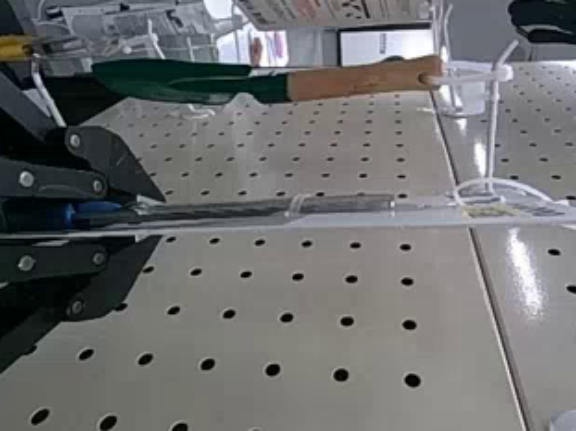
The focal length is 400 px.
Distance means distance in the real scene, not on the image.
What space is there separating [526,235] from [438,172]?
9.0cm

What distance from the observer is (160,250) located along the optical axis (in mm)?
251

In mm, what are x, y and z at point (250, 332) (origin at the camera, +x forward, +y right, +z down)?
(189, -17, 54)

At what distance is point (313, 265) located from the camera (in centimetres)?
22.3

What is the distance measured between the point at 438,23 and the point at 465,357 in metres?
0.471

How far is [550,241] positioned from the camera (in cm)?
21.4

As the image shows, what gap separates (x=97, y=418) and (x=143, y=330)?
44mm

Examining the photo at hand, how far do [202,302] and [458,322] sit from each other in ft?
0.410

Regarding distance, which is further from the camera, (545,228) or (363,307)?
(545,228)

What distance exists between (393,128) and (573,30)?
0.182m

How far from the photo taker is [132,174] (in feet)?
0.467

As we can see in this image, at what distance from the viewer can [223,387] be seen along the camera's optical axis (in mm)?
166

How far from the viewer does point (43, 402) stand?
172 millimetres

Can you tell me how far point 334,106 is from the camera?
0.448 m

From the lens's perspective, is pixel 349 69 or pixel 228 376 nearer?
pixel 228 376

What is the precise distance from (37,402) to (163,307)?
61 millimetres

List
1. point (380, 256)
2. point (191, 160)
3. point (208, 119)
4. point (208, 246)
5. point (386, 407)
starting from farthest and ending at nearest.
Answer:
point (208, 119)
point (191, 160)
point (208, 246)
point (380, 256)
point (386, 407)

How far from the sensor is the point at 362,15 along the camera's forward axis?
549 mm

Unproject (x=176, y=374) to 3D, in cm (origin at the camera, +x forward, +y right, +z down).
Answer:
(17.5, -4.6, 6.7)

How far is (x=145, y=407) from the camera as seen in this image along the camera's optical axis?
16.3 cm

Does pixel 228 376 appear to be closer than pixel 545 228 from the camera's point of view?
Yes

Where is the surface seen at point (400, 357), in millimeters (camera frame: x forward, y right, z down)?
(166, 48, 60)

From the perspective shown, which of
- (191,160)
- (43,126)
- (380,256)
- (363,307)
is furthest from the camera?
(191,160)
